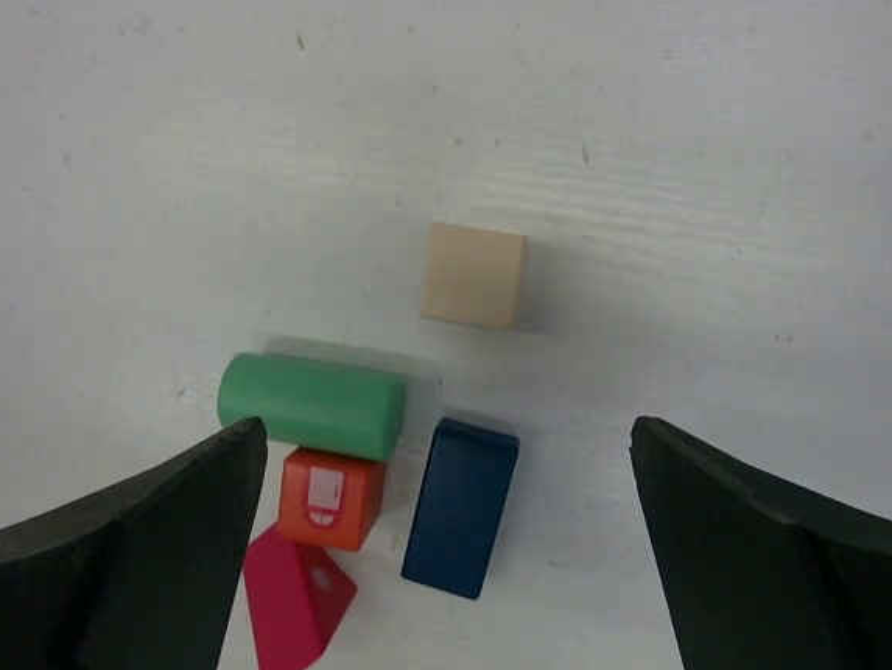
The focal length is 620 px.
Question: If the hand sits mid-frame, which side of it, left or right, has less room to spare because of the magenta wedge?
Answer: left

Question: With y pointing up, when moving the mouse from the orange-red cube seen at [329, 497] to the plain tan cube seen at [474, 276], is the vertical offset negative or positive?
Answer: positive

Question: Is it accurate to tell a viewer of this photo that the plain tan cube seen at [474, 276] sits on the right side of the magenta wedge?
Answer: yes

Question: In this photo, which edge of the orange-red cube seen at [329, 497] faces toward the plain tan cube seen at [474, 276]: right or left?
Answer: right

